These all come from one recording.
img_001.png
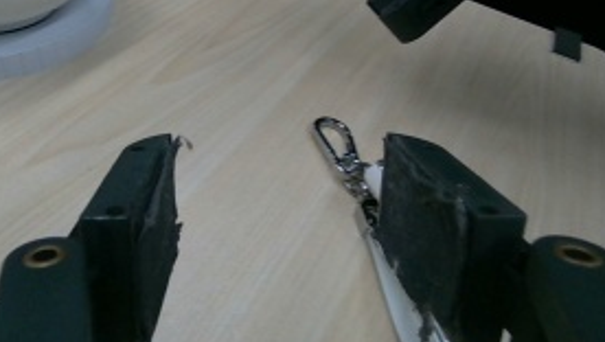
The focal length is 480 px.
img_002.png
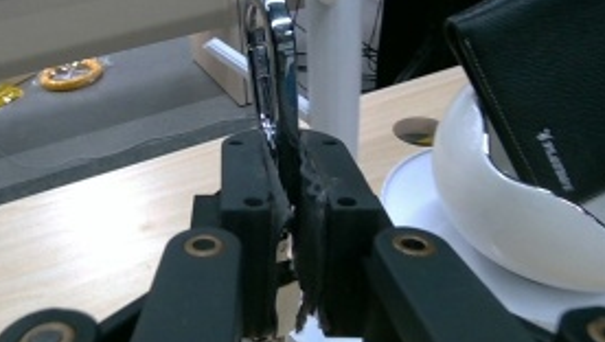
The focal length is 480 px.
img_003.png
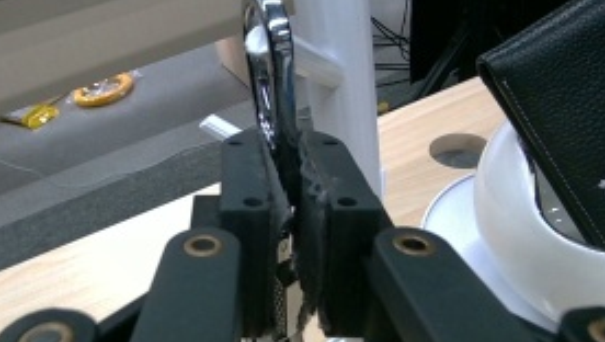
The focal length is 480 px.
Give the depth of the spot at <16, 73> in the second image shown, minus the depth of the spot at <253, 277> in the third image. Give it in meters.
1.288 metres
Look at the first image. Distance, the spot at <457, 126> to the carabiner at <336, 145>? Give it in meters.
~0.084 metres
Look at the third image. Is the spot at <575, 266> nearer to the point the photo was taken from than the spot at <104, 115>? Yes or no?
yes
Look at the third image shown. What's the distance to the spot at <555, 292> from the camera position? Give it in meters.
~0.224 metres
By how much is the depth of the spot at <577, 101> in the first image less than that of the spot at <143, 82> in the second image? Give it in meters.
1.769 metres
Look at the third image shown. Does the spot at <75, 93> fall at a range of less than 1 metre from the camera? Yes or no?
no
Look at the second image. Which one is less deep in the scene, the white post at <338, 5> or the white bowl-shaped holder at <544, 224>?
the white post
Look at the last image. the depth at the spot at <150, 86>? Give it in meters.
~2.209 metres
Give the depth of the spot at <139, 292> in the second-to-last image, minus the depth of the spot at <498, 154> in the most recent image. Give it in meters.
0.054 metres
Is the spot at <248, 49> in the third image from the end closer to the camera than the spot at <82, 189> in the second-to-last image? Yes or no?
yes
